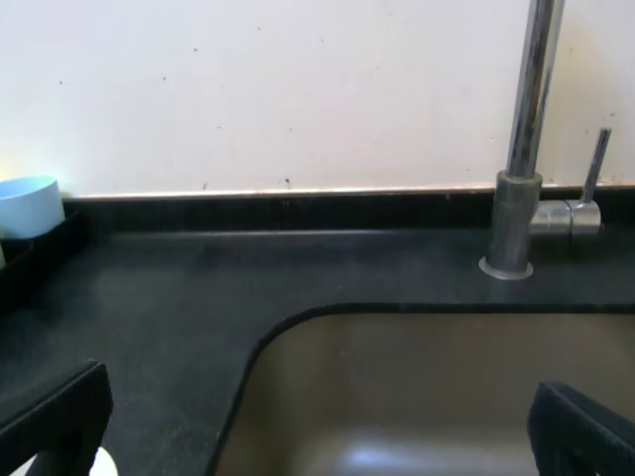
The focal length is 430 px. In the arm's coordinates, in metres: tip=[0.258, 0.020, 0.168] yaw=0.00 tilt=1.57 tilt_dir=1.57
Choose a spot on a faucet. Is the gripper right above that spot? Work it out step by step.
Faucet: at (527, 146)
Going straight down, the gripper lands: below the picture
Gap right in the picture ≈ 0.163 m
Gap up in the picture ≈ 0.287 m
Picture right, in the arm's axes = (cos(yaw), sin(yaw)) = (cos(0.00), sin(0.00)) = (1.000, 0.000)
Picture up, in the arm's axes = (-sin(yaw), cos(yaw)) = (0.000, 1.000)
Move = gap right × picture right + gap up × picture up = 0.163 × (1.000, 0.000) + 0.287 × (0.000, 1.000) = (0.163, 0.287) m
New position = tip + move = (0.258, 0.020) + (0.163, 0.287) = (0.421, 0.307) m
Length of the move = √(0.163² + 0.287²) = 0.330 m
Lined up (within 0.02 m)? 0.330 ≥ 0.02, so no
